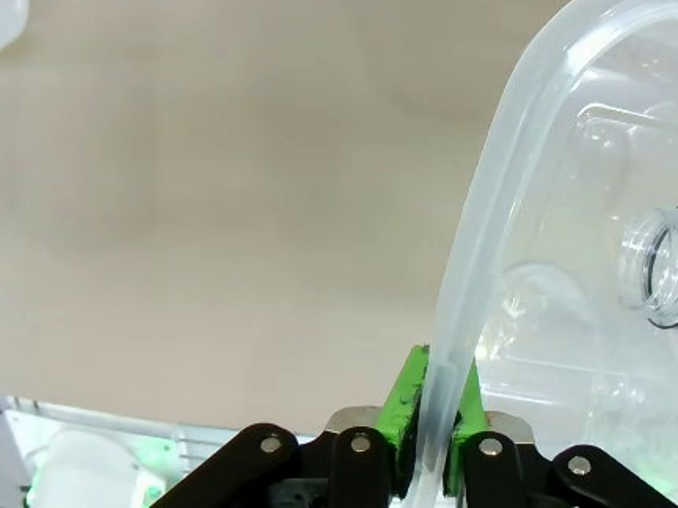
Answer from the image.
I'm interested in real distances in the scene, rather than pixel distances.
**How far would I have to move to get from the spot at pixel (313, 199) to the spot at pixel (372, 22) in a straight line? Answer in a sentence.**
Taking depth into account, the spot at pixel (313, 199) and the spot at pixel (372, 22) are 107 mm apart.

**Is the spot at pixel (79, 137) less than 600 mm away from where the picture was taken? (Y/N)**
Y

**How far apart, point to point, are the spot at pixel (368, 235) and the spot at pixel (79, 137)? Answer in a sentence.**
The spot at pixel (368, 235) and the spot at pixel (79, 137) sit about 186 mm from each other.

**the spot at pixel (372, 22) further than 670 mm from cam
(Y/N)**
N

